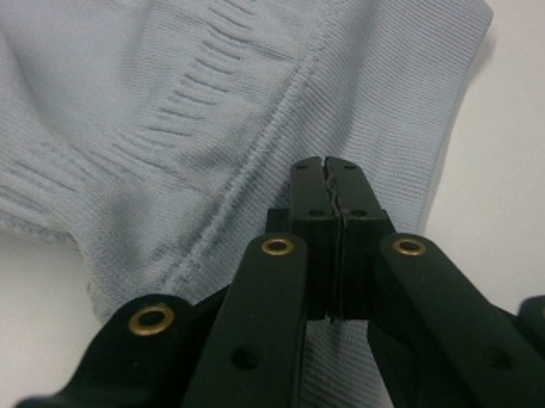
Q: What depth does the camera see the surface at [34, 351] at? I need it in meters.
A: 0.10 meters.
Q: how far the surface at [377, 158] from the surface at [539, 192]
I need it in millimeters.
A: 51 millimeters.
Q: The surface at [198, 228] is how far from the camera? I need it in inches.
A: 4 inches.
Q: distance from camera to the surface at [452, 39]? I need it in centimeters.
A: 14 centimeters.
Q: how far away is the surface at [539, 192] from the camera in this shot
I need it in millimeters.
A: 110 millimeters.
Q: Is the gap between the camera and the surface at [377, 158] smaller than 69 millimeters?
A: No.
